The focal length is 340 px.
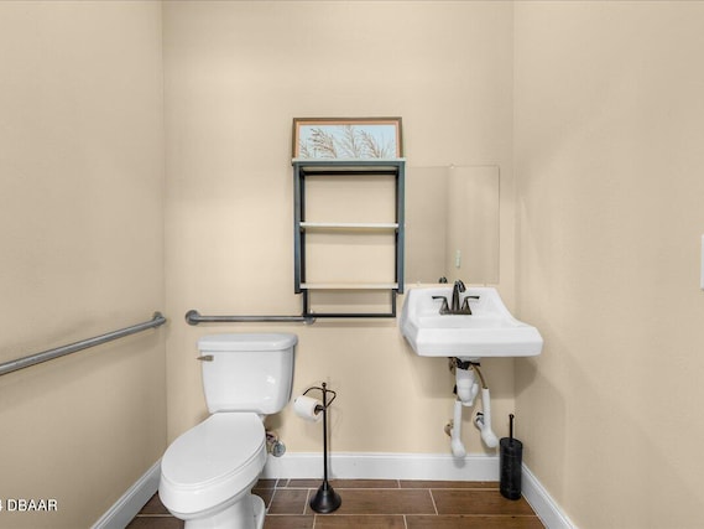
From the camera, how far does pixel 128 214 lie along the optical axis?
1480mm

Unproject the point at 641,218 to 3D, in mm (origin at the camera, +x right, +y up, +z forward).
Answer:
(816, 129, 960)

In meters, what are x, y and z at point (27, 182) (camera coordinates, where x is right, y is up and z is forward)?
(-0.99, 0.25, 1.04)

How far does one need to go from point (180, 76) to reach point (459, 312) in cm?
181

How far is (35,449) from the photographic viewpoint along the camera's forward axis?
1052 millimetres

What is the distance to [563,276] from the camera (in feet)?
4.37

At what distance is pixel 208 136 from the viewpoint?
1733 mm

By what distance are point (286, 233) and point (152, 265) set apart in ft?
2.15

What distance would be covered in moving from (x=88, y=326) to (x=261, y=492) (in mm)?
1093

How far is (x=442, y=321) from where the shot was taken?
153 cm

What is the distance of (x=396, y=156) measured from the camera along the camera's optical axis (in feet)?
5.41

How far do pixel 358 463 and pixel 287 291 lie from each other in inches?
37.0

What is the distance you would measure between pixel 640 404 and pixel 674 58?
3.02 ft

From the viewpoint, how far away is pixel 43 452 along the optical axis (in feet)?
3.54

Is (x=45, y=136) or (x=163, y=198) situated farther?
(x=163, y=198)

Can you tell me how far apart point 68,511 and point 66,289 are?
76cm

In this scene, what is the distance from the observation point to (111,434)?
1.38m

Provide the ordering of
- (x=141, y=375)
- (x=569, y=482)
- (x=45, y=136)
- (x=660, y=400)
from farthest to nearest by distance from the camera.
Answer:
1. (x=141, y=375)
2. (x=569, y=482)
3. (x=45, y=136)
4. (x=660, y=400)

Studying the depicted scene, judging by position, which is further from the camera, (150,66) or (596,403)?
(150,66)

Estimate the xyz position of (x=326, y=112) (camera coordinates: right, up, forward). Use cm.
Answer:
(-13, 77, 172)

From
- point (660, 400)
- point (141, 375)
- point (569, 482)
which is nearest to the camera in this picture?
point (660, 400)

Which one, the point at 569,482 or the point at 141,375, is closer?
the point at 569,482

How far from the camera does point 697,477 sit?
802 mm
